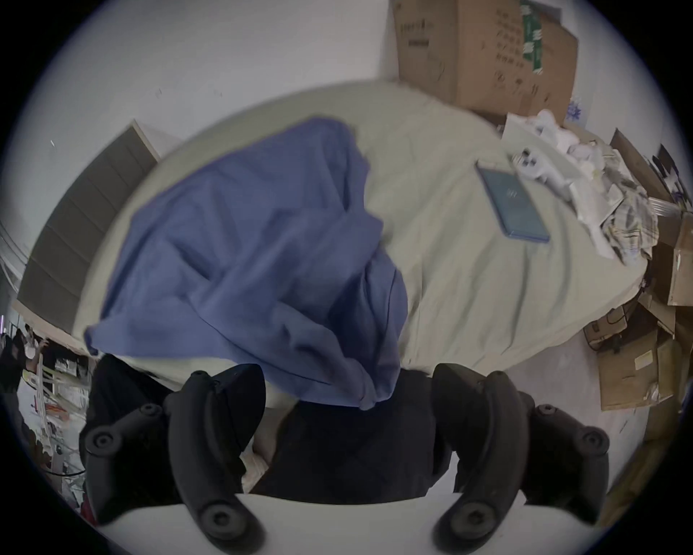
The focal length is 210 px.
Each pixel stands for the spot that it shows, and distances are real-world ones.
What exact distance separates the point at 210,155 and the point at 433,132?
0.463 meters

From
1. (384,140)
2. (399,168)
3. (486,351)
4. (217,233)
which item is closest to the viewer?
(486,351)

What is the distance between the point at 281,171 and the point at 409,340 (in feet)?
0.800

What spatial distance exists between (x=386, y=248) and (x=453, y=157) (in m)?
0.207

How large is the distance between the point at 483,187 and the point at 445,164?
2.43 inches

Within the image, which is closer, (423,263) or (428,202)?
(423,263)

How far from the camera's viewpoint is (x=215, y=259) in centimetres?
19.4

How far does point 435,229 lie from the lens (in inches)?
7.39

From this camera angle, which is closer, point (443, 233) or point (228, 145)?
point (443, 233)

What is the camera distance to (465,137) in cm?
27.7

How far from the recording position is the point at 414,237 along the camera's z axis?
0.185 m

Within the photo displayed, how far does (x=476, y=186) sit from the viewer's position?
21.5 centimetres

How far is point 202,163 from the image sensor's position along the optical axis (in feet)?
1.085

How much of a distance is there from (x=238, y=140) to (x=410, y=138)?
1.192 ft

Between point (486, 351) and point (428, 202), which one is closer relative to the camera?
point (486, 351)

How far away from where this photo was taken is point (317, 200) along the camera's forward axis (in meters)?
0.210

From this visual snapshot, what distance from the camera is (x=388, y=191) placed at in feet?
0.709

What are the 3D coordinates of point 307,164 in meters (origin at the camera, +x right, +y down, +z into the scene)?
(-0.050, -0.144, 0.232)

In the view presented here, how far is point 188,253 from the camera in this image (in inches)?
7.81

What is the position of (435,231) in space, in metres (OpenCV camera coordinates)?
(0.088, -0.046, 0.186)

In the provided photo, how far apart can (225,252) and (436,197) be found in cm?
24.3

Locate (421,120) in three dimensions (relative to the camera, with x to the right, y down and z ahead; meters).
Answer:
(0.149, -0.313, 0.311)

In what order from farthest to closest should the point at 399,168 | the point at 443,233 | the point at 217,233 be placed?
the point at 399,168
the point at 217,233
the point at 443,233
